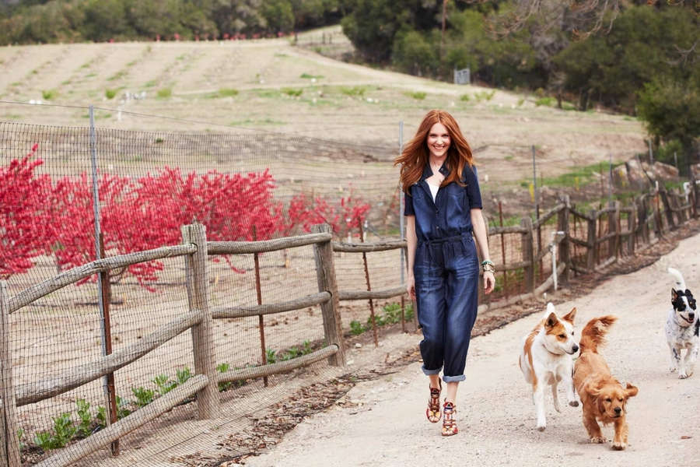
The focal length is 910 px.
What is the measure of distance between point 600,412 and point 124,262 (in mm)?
3463

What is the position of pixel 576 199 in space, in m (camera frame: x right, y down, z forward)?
(6.77, -1.01, 27.19)

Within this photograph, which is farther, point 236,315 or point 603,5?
point 603,5

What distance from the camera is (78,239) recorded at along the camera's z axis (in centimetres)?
1295

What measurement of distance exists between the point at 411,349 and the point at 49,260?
8.19 m

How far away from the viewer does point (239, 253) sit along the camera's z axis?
8.30m

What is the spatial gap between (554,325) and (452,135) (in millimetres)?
1431

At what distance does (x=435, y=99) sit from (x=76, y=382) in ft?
145

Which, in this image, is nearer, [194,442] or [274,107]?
[194,442]

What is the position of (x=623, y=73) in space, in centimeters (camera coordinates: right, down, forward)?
(1647, -963, 5481)

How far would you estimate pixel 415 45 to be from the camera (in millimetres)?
70500

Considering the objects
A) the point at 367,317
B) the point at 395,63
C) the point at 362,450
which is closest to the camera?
the point at 362,450

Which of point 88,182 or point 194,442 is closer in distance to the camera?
point 194,442

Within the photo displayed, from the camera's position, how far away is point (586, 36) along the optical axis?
1333 cm

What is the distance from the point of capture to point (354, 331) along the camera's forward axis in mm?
11695

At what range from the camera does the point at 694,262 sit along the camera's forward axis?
16328 mm

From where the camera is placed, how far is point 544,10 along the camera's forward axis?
14297 mm

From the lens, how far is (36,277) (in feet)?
45.7

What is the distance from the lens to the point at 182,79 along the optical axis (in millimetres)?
59969

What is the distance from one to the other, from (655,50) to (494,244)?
36288mm

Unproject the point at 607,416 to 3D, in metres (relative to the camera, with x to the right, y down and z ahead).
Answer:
(1.55, 1.10, 5.48)

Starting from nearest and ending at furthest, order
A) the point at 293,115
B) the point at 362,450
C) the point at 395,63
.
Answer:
the point at 362,450 < the point at 293,115 < the point at 395,63

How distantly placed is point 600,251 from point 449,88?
38.8 metres
